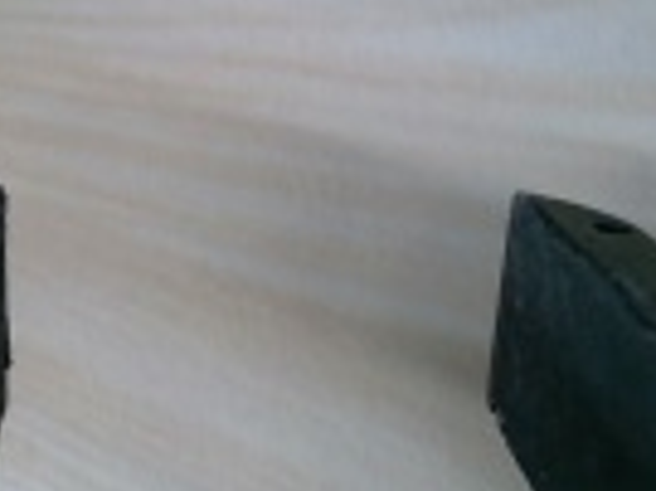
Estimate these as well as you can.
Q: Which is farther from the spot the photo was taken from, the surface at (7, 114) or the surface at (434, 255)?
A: surface at (7, 114)
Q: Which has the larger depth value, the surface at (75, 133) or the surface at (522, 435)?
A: surface at (75, 133)
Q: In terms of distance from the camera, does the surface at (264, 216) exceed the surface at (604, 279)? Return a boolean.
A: True
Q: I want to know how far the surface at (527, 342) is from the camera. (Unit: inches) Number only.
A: 3.9
